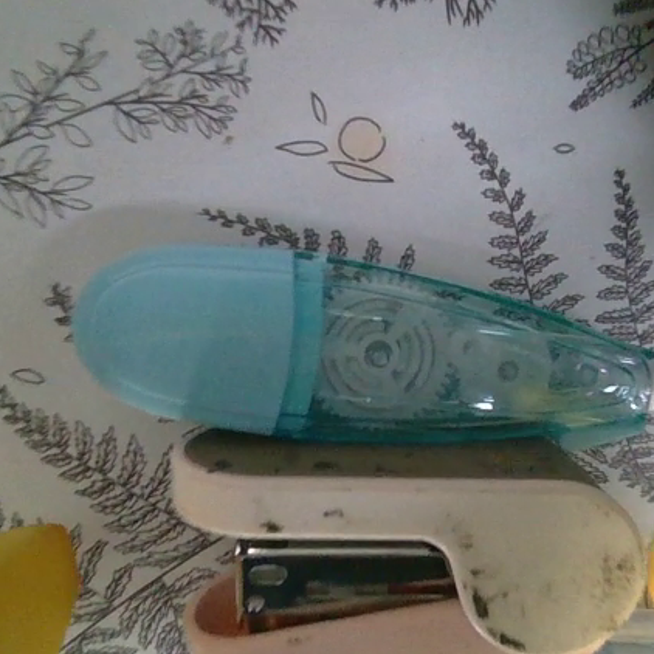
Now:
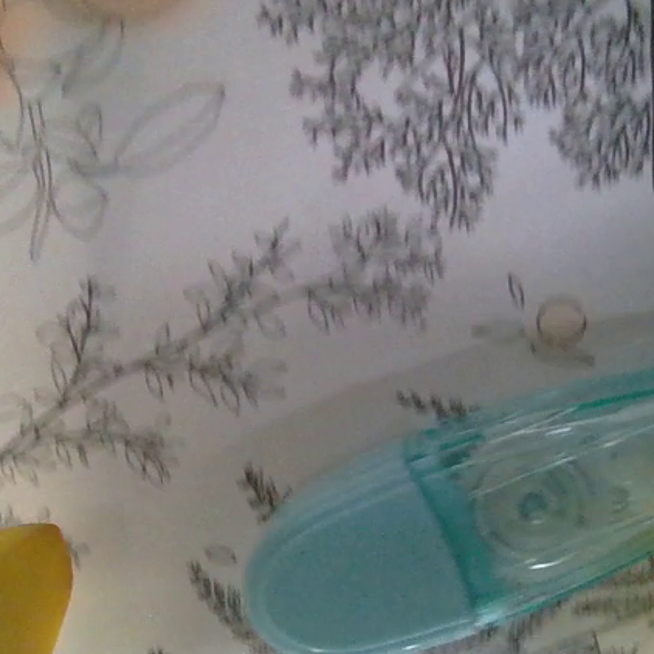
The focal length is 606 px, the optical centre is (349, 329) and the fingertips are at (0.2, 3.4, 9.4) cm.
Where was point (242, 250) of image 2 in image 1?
[46, 58]
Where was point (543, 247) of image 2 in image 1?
[344, 66]
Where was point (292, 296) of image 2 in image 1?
[98, 106]
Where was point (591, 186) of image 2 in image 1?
[388, 5]
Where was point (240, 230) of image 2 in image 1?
[44, 36]
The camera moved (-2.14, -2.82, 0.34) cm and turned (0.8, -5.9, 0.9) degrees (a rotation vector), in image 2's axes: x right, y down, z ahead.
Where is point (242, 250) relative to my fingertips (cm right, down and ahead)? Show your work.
Match in image 1: (46, 58)
Lens distortion: small
Corrected for the turn = (46, 58) rotated by (-0.8, 5.9, -0.9) degrees = (118, 84)
Shift in y = 84 - 250 = -166 px
Pixels from centre = 84 - 329 = -245 px
Depth = (focal length * move down - pixels from centre * move ahead) / shift = (606 * (-2.82) - (-245) * 0.34) / (-166) = (-1708.92 - (-83.3)) / (-166) = -1625.62 / (-166) = 9.8 cm
Right of the camera = (x - centre x) * depth / focal length = (242 - 349) * 9.8 / 606 = -1.7 cm
Down from the camera = (y - centre y) * depth / focal length = (250 - 329) * 9.8 / 606 = -1.3 cm
Offset = (right, down, depth) - fingertips = (-1.7, -1.3, 9.8) - (0.2, 3.4, 9.4) = (-1.9, -4.7, 0.4) cm
If I closed now, would that point be between the fingertips? no
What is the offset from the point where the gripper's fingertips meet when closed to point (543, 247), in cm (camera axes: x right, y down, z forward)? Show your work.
Match in image 1: (344, 66)
Lens distortion: small
Corrected for the turn = (344, 66) rotated by (-0.8, 5.9, -0.9) degrees = (402, 75)
Shift in y = 75 - 247 = -172 px
Pixels from centre = 75 - 329 = -254 px
Depth = (focal length * move down - pixels from centre * move ahead) / shift = (606 * (-2.82) - (-254) * 0.34) / (-172) = (-1708.92 - (-86.36)) / (-172) = -1622.56 / (-172) = 9.4 cm
Right of the camera = (x - centre x) * depth / focal length = (543 - 349) * 9.4 / 606 = 3.0 cm
Down from the camera = (y - centre y) * depth / focal length = (247 - 329) * 9.4 / 606 = -1.3 cm
Offset = (right, down, depth) - fingertips = (3.0, -1.3, 9.4) - (0.2, 3.4, 9.4) = (2.8, -4.7, 0.0) cm
If I closed now, would that point be between the fingertips? no
